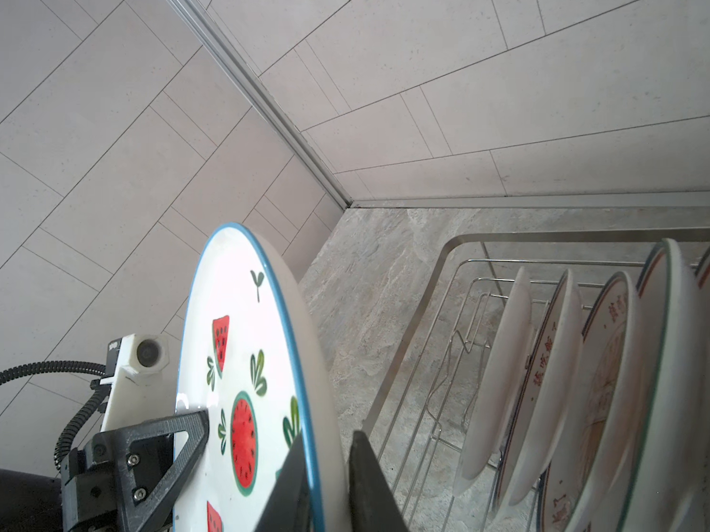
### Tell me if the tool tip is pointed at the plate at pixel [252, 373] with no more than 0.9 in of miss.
No

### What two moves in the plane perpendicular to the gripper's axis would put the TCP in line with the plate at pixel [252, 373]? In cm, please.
3.3 cm left and 2.6 cm down

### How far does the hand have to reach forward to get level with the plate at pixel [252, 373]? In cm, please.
5.7 cm

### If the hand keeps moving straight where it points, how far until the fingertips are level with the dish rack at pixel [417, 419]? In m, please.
0.207 m

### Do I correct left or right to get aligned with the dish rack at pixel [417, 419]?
Right

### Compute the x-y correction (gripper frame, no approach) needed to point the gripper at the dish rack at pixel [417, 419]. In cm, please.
11.8 cm right and 24.1 cm down

